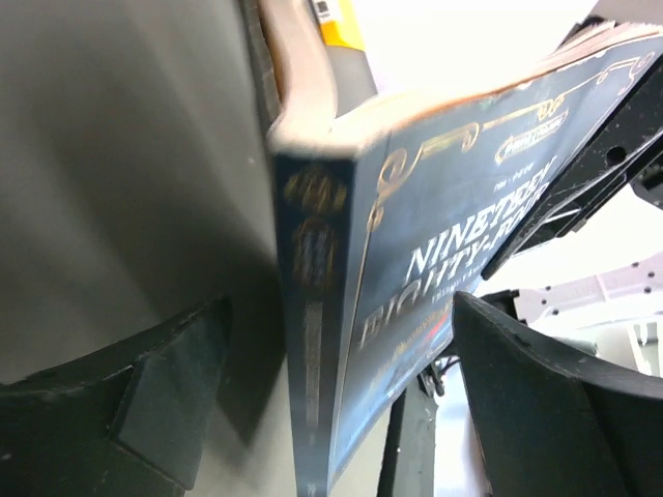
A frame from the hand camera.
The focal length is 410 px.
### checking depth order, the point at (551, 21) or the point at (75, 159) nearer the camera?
The point at (75, 159).

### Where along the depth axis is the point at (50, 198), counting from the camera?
0.149 m.

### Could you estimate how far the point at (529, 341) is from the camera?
0.095 m.

